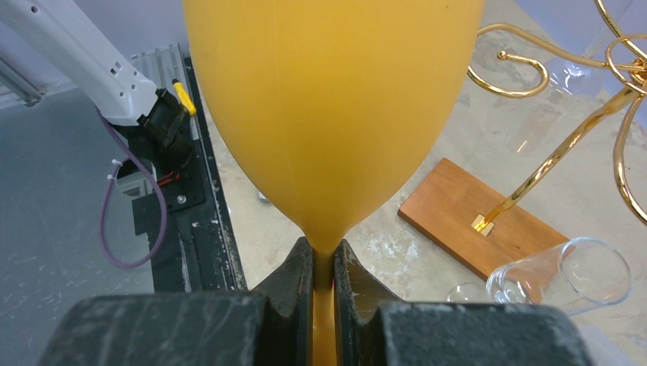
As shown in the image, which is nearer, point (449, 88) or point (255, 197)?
point (449, 88)

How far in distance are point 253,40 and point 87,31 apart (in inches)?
15.55

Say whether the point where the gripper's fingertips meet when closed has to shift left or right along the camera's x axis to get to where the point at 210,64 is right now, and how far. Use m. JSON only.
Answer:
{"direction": "left", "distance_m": 0.026}

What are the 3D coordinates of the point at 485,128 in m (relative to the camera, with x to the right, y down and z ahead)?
(0.271, -0.103, 0.572)

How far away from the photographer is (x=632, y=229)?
0.481 meters

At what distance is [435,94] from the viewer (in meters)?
0.078

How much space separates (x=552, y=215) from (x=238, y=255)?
47.6cm

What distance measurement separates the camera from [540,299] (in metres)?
0.282

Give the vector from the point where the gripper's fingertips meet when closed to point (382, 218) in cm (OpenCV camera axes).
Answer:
(8.3, 2.1, 35.9)

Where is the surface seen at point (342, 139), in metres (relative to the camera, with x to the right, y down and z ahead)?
(0.003, -0.011, 0.075)

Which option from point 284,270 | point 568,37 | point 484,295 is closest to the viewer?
point 284,270

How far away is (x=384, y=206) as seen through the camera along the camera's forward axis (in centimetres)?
51.6

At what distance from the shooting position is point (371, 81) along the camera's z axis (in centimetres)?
6.8

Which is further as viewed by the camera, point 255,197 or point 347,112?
point 255,197

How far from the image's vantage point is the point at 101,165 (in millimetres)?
577

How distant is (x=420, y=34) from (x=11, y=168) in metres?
0.786

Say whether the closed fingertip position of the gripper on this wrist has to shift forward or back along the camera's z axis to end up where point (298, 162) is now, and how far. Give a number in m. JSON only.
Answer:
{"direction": "back", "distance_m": 0.068}

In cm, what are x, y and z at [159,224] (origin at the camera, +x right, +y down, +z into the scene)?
(-26.9, 5.8, 51.9)

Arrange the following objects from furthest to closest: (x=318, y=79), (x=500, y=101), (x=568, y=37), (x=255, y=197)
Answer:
1. (x=568, y=37)
2. (x=500, y=101)
3. (x=255, y=197)
4. (x=318, y=79)

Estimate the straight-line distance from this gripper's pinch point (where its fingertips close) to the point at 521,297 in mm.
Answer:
266

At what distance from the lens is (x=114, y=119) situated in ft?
1.387

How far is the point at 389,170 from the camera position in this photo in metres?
0.086

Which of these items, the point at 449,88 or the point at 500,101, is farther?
the point at 500,101

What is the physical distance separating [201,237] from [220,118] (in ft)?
1.522

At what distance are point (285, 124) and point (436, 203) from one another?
0.451m

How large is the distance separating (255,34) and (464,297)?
1.532 ft

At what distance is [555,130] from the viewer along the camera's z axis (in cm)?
56.4
